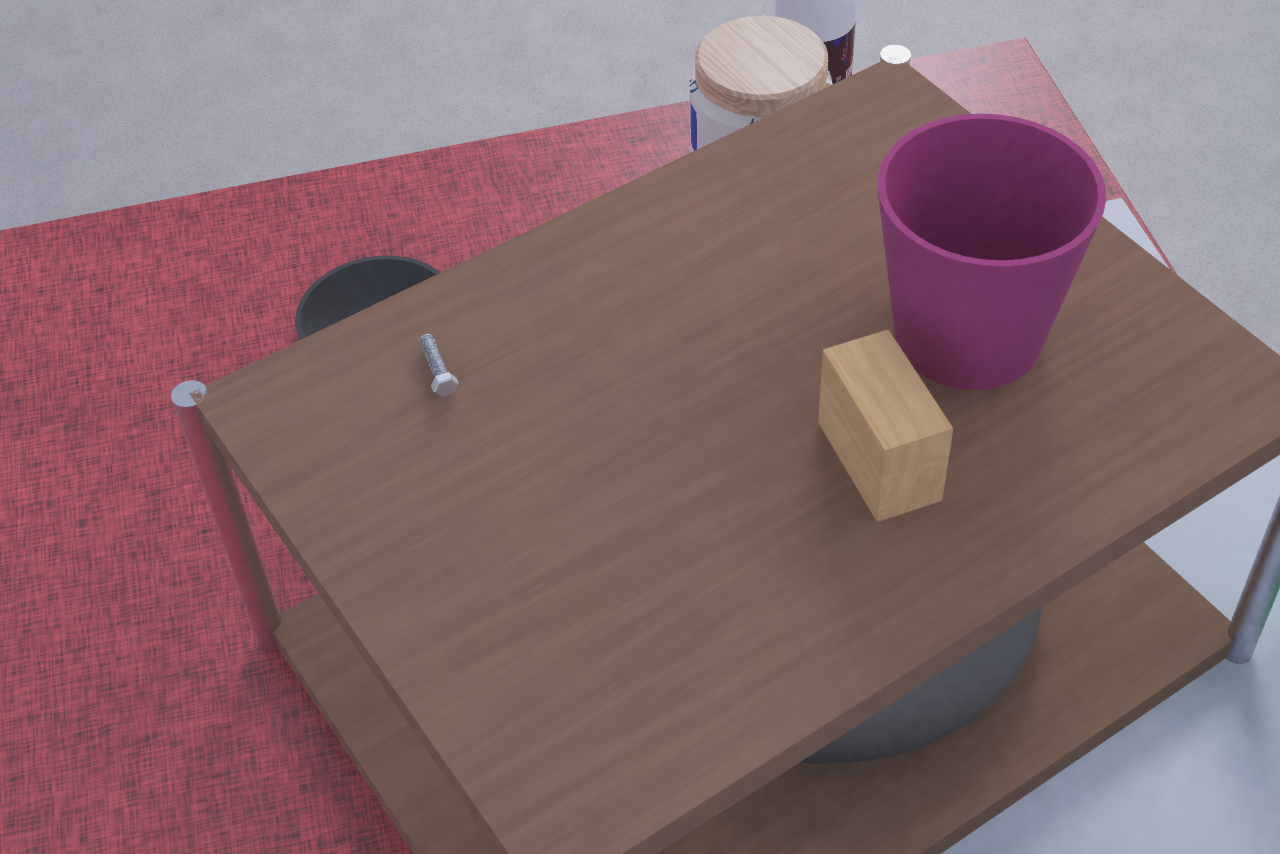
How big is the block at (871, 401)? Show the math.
True span ≈ 7.0 cm
Edges: (838, 345), (931, 503)
Span in pixels = sqrt((931 - 838)^2 + (503 - 345)^2) = 183 px
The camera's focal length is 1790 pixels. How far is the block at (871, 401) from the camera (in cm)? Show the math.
Depth = focal length * true span / span in pixels = 1790 * 7.0 / 183 = 68.5 cm
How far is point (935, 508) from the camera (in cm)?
67.9
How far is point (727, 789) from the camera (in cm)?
60.7
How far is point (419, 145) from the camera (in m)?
2.239
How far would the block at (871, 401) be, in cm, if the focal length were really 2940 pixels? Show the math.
Depth = focal length * true span / span in pixels = 2940 * 7.0 / 183 = 112.5 cm
